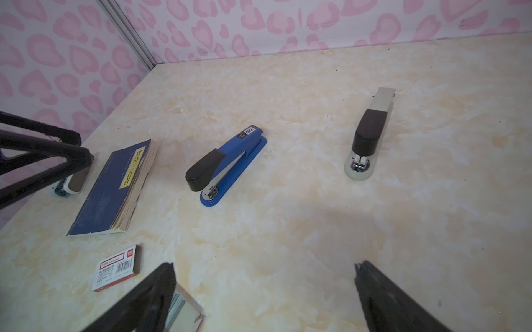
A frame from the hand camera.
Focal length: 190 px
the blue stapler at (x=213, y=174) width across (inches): 2.4
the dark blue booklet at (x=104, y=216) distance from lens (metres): 0.339
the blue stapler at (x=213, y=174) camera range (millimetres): 275
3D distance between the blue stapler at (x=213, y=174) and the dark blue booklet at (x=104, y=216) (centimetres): 23.8
